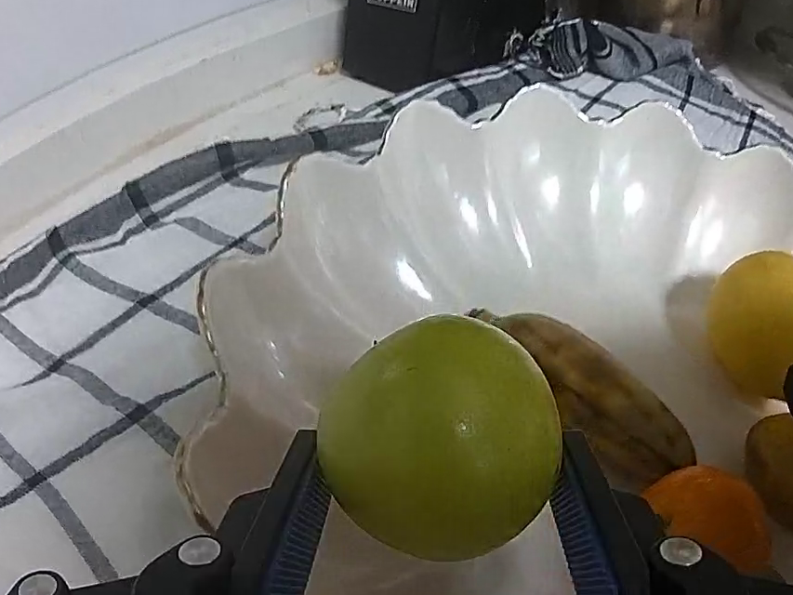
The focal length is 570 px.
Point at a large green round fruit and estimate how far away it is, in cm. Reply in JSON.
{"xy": [437, 436], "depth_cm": 9.1}
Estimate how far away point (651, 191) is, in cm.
26.1
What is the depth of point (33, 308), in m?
0.232
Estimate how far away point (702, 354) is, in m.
0.230
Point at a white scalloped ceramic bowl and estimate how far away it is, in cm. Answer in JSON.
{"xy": [602, 226], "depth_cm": 26.4}
